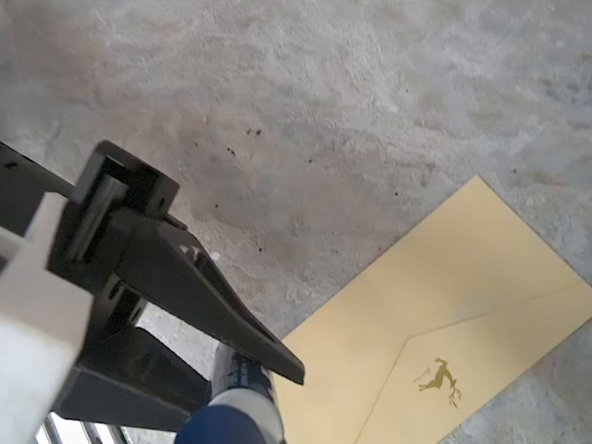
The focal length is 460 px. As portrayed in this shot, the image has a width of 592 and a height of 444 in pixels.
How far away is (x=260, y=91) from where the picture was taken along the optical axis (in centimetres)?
39.3

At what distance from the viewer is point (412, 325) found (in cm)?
33.8

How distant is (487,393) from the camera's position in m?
0.326

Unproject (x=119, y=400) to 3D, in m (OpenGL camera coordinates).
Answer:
(-0.063, -0.059, -0.154)

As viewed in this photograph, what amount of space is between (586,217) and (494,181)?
0.199 feet

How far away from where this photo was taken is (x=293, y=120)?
384 millimetres

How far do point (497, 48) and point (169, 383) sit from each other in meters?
0.347

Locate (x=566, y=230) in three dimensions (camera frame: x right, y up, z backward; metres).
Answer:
(0.180, -0.006, -0.349)

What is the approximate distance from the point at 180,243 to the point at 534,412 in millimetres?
269

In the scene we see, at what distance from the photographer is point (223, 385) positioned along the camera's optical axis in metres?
0.155

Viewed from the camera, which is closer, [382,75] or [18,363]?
[18,363]

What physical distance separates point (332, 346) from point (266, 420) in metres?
0.226

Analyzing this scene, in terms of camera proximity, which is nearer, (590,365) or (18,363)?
(18,363)

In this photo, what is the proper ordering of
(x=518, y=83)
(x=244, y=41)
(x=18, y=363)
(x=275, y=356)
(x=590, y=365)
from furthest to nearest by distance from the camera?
(x=244, y=41), (x=518, y=83), (x=590, y=365), (x=275, y=356), (x=18, y=363)

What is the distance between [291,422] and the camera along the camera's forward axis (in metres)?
0.327

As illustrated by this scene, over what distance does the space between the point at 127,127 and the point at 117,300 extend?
0.896 ft

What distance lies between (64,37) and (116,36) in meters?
0.059

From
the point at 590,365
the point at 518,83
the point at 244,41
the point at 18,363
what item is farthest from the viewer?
the point at 244,41

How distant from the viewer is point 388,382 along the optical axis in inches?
13.00

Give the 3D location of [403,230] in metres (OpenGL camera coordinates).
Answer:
(0.075, -0.007, -0.356)

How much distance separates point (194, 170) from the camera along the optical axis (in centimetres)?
38.1

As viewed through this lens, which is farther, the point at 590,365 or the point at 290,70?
the point at 290,70

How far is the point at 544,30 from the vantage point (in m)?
0.384
